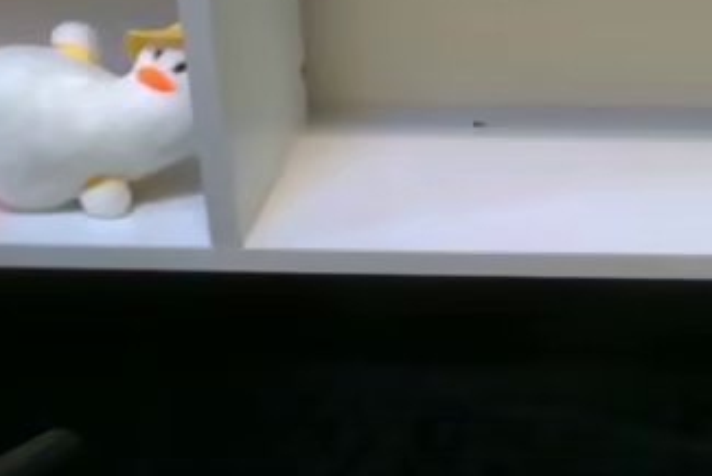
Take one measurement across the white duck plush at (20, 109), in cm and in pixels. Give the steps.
Real size ≈ 7.2 cm
Opposite edges: (19, 210), (22, 47)
Size in pixels = √((22 - 19)² + (210 - 47)²) = 163 px
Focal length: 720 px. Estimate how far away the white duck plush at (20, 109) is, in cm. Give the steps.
Depth = focal length · real size / size in pixels = 720 · 7.2 / 163 = 31.8 cm
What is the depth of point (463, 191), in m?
0.366
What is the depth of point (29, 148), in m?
0.303
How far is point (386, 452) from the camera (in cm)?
31.6
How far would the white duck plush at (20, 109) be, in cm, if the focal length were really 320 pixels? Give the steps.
Depth = focal length · real size / size in pixels = 320 · 7.2 / 163 = 14.1 cm
